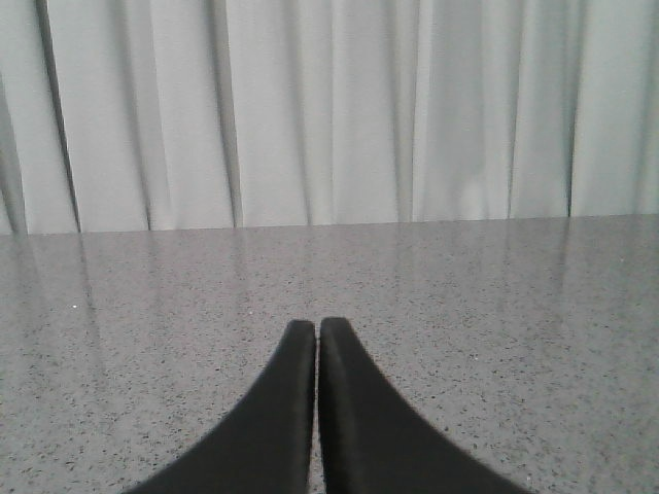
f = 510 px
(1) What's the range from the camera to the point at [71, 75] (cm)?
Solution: 73.7cm
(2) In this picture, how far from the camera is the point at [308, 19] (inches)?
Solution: 28.6in
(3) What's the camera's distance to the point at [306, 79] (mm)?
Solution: 754mm
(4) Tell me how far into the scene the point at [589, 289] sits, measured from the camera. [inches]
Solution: 20.3in
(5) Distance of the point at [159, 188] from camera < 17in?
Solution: no
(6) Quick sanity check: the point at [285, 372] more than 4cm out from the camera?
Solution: yes
